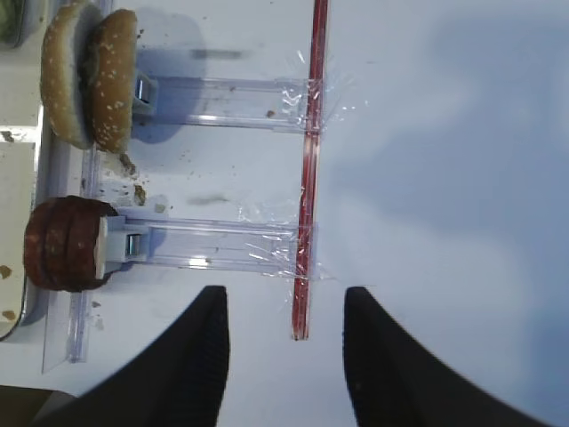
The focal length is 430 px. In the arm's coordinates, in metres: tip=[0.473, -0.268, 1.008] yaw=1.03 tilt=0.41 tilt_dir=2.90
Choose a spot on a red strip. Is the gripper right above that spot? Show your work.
Red strip: at (300, 300)
Where the gripper would land: (318, 249)
Error right in the image ≈ -0.012 m
Error up in the image ≈ -0.038 m
Image right, in the arm's axes = (cos(yaw), sin(yaw)) = (cos(1.03), sin(1.03)) = (0.515, 0.857)
Image up, in the arm's axes = (-sin(yaw), cos(yaw)) = (-0.857, 0.515)
Move = error right × image right + error up × image up = -0.012 × (0.515, 0.857) + (-0.038) × (-0.857, 0.515) = (0.026, -0.030) m
Goal = tip + move = (0.473, -0.268) + (0.026, -0.030) = (0.499, -0.298) m
Length of the move = √(0.026² + (-0.030)²) = 0.040 m
Lined up (within 0.02 m)? 0.040 ≥ 0.02, so no
